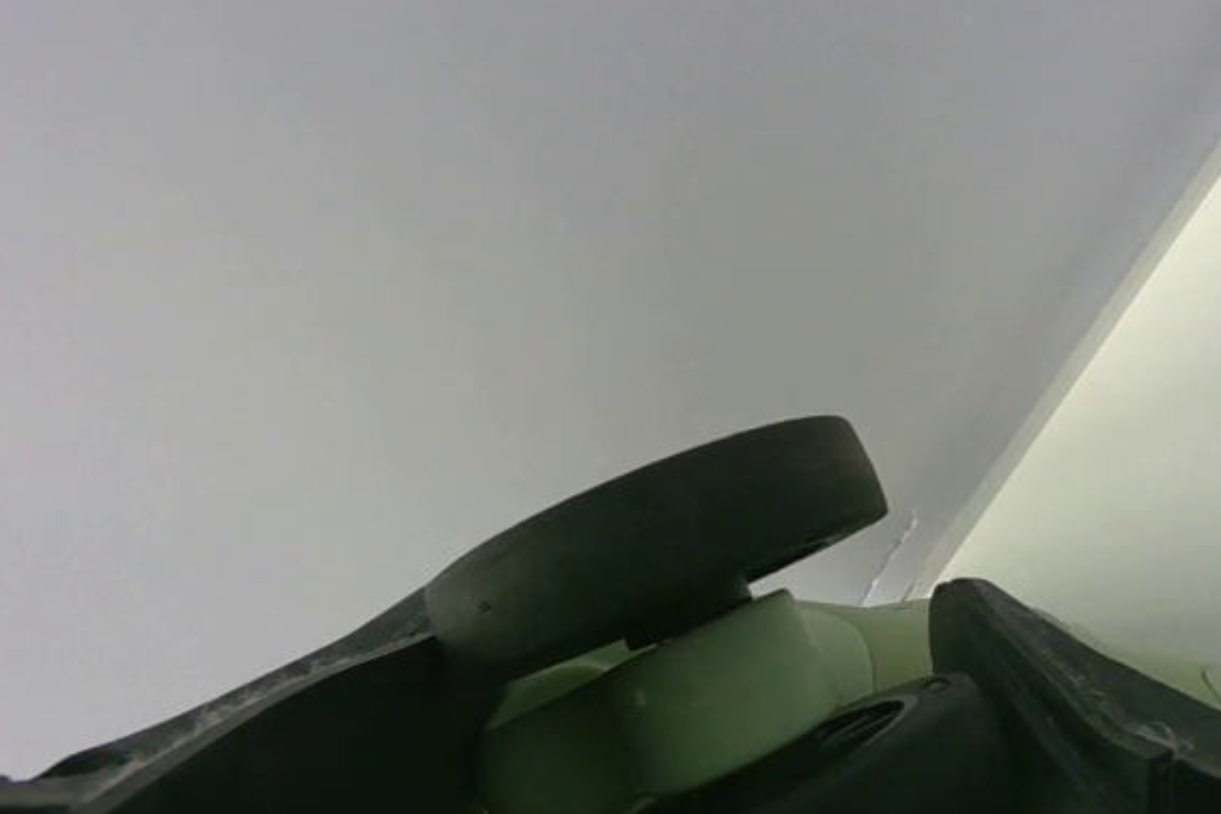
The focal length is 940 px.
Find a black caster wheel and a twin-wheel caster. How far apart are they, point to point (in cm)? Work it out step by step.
Black caster wheel: pixel (632, 563), depth ≈ 10.2 cm
Twin-wheel caster: pixel (739, 776), depth ≈ 11.0 cm
Gap in the image plane ≈ 2.9 cm
Depth gap = 11.0 − 10.2 = 0.8 cm
Total distance = √(gap in the image plane² + depth gap²) = √(2.9² + 0.8²) = 3.0 cm
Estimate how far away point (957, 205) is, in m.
0.405
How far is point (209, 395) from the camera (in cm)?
46.5
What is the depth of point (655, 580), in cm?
10.3
